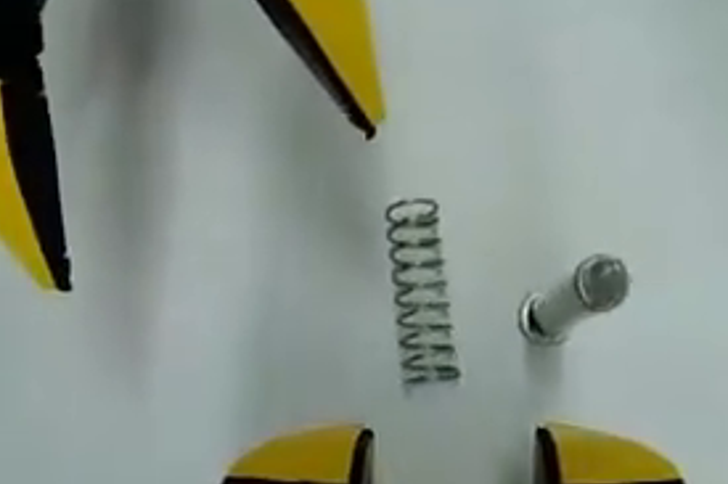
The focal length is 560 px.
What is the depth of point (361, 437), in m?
0.103
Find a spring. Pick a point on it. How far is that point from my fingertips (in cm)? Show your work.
Where the fingertips would meet: at (449, 448), depth ~ 12.5 cm
Spring: at (419, 292), depth ~ 16.2 cm
Forward = object depth - fingertip depth = 16.2 - 12.5 = 3.7 cm
Right of the fingertips ~ -0.8 cm
Down from the fingertips ~ -3.3 cm
Total distance = sqrt(forward**2 + right**2 + down**2) = sqrt(3.7**2 + (-0.8)**2 + (-3.3)**2) = 5.0 cm
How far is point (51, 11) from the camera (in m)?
0.201
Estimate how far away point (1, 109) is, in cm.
8.7
